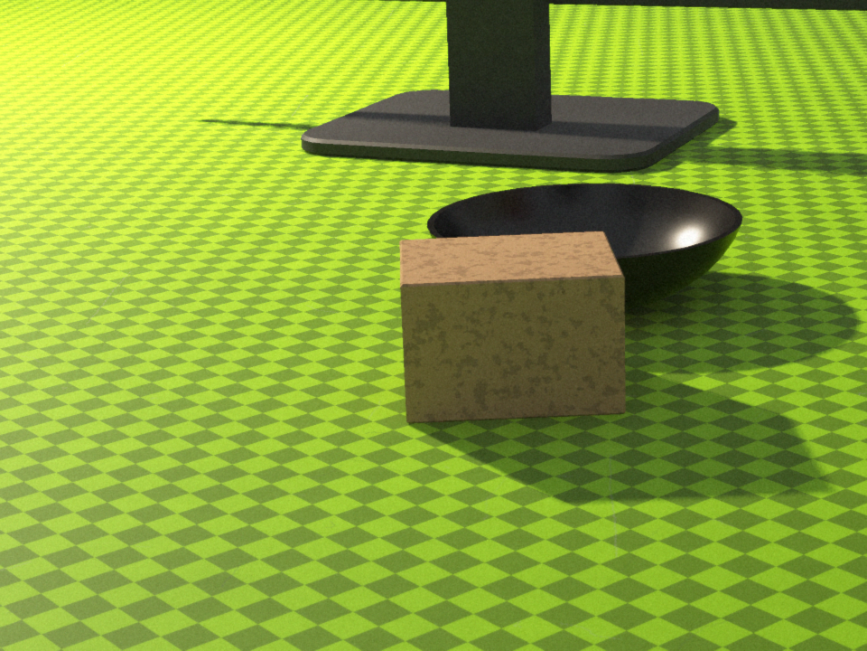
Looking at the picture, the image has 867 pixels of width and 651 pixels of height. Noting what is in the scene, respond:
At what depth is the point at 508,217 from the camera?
824 mm

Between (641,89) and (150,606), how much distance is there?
80.2 cm

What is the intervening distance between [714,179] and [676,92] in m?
0.261

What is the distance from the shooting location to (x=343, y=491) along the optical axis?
583 millimetres

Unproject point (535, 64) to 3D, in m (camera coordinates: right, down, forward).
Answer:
(0.059, -0.151, 1.062)

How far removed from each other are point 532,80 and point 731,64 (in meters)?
0.310

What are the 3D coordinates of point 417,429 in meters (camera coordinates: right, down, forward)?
(-0.005, 0.036, 0.634)

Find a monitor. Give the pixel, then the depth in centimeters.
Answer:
(517, 100), 107.2 centimeters

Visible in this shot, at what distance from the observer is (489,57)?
1.072 metres

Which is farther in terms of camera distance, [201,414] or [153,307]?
[153,307]

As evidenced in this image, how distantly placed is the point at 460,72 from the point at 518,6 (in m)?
0.055

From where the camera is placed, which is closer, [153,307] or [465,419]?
[465,419]

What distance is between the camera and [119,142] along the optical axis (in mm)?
1140

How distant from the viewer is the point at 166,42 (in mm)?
1545

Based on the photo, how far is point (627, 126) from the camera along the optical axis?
1076 mm

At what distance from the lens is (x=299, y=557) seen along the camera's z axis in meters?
0.536

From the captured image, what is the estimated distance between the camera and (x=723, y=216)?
2.571 ft
